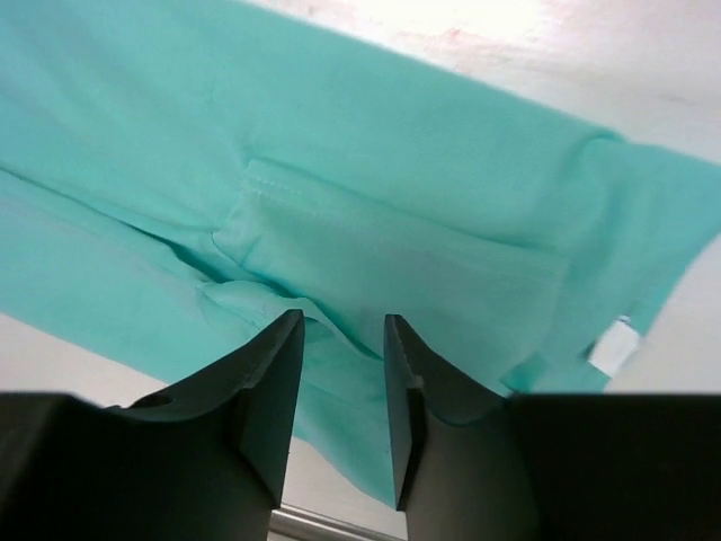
* **3D dist point (482, 312) to point (334, 344):** 8 cm
* **3D dist point (640, 143) to point (370, 121):** 12 cm
* **3D dist point (35, 308) to point (314, 28):** 25 cm
